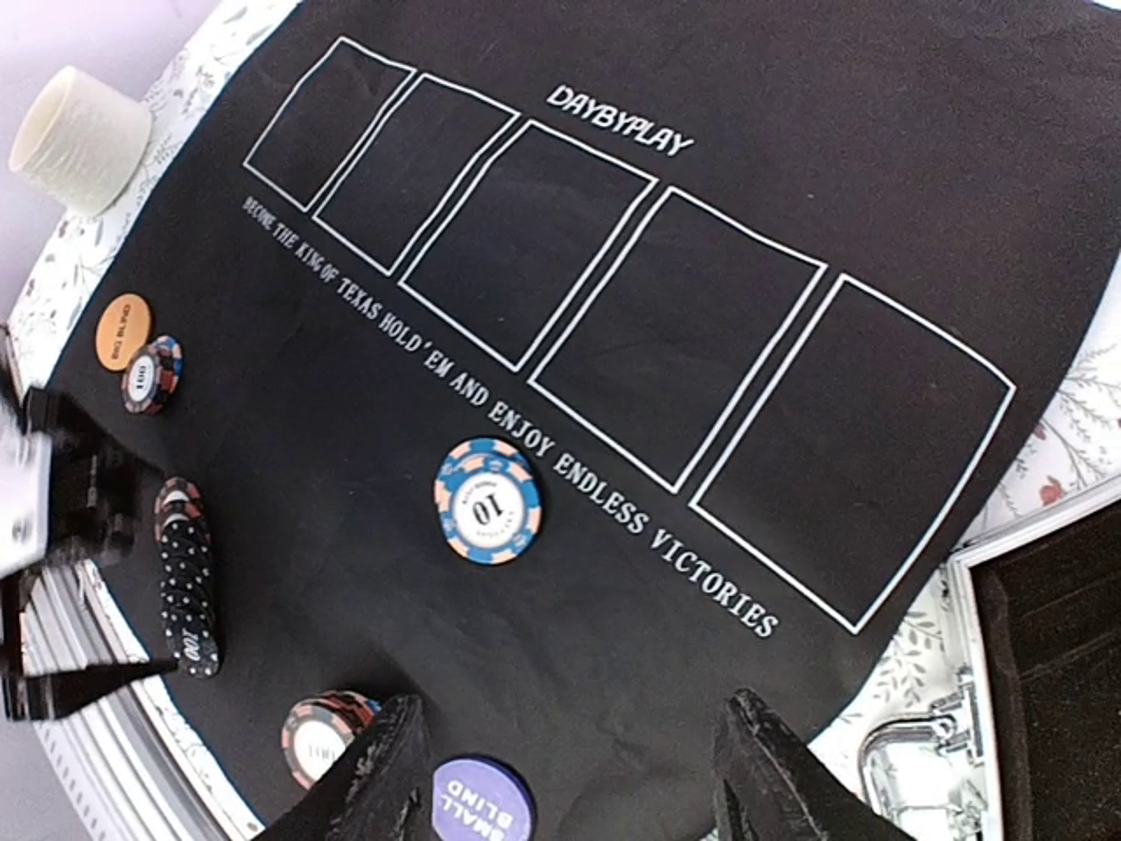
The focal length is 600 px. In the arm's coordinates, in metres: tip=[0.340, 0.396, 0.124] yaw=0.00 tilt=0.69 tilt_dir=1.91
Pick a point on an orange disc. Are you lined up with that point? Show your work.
Orange disc: at (126, 319)
Where the gripper would land if lowered straight down: (652, 632)
Gap right in the image ≈ -0.309 m
Gap up in the image ≈ 0.159 m
Image right, in the arm's axes = (cos(yaw), sin(yaw)) = (cos(0.00), sin(0.00)) = (1.000, 0.000)
Image up, in the arm's axes = (-sin(yaw), cos(yaw)) = (0.000, 1.000)
Move = gap right × image right + gap up × image up = -0.309 × (1.000, 0.000) + 0.159 × (0.000, 1.000) = (-0.309, 0.159) m
New position = tip + move = (0.340, 0.396) + (-0.309, 0.159) = (0.031, 0.555) m
Distance to move = √((-0.309)² + 0.159²) = 0.348 m
Lined up (within 0.02 m)? 0.348 ≥ 0.02, so no
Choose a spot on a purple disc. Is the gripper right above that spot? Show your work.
Purple disc: at (480, 805)
Where the gripper would land if lowered straight down: (652, 632)
Gap right in the image ≈ -0.067 m
Gap up in the image ≈ -0.073 m
Image right, in the arm's axes = (cos(yaw), sin(yaw)) = (cos(0.00), sin(0.00)) = (1.000, 0.000)
Image up, in the arm's axes = (-sin(yaw), cos(yaw)) = (0.000, 1.000)
Move = gap right × image right + gap up × image up = -0.067 × (1.000, 0.000) + (-0.073) × (0.000, 1.000) = (-0.067, -0.073) m
New position = tip + move = (0.340, 0.396) + (-0.067, -0.073) = (0.273, 0.323) m
Distance to move = √((-0.067)² + (-0.073)²) = 0.099 m
Lined up (within 0.02 m)? 0.099 ≥ 0.02, so no
